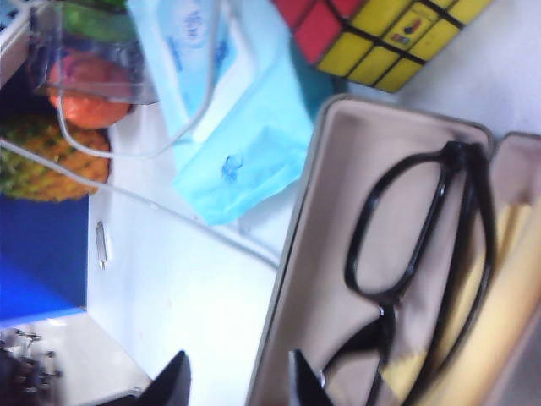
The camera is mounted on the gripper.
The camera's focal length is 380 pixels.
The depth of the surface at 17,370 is 387.5 centimeters.
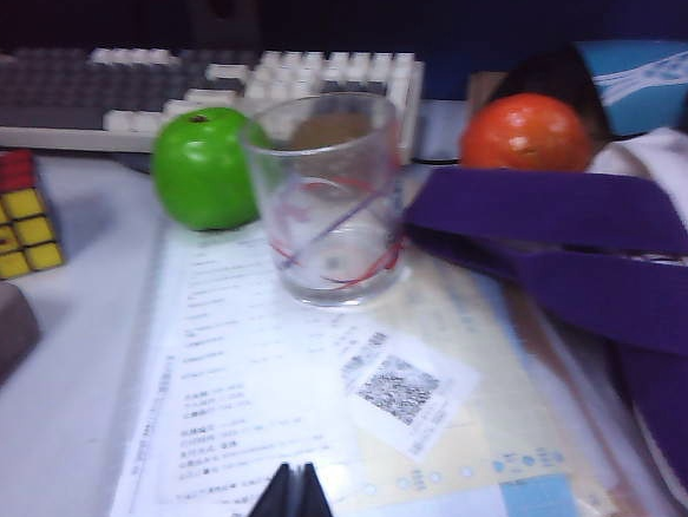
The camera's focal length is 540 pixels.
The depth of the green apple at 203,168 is 32.3 centimeters.
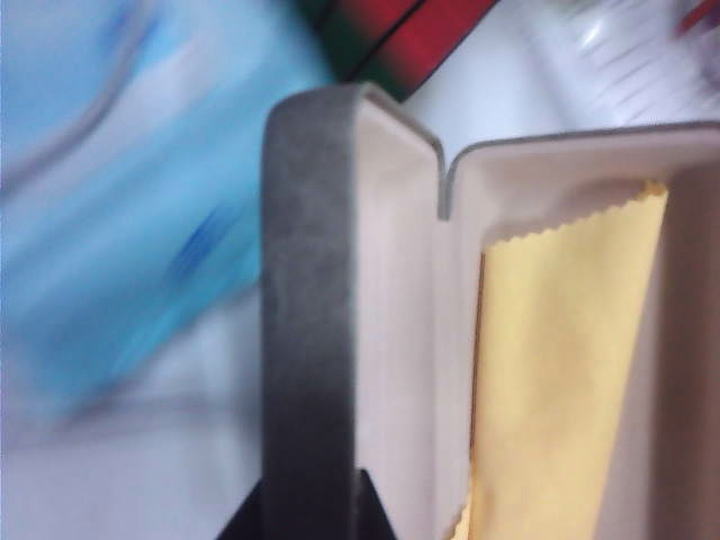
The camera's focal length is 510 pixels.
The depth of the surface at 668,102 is 27.8 centimeters.
